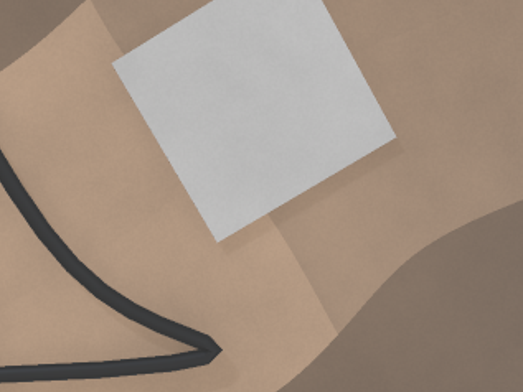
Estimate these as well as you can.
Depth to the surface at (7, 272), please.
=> 183 mm
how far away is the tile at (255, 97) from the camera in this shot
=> 189 mm
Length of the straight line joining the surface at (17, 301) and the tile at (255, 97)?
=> 87 mm
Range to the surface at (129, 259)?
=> 188 mm
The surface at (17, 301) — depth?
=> 184 mm
